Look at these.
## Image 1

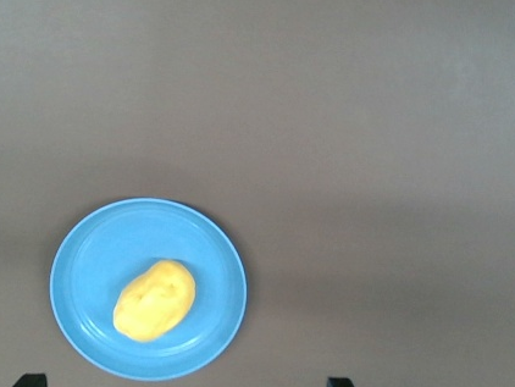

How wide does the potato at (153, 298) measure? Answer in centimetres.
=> 6.1 centimetres
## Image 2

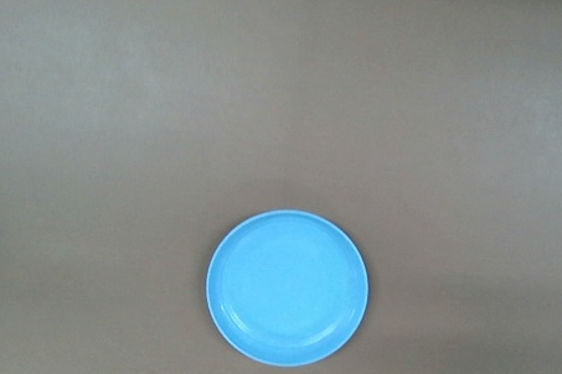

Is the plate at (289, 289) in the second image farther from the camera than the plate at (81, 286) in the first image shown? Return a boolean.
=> true
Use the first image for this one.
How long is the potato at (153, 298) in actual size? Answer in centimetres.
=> 8.8 centimetres
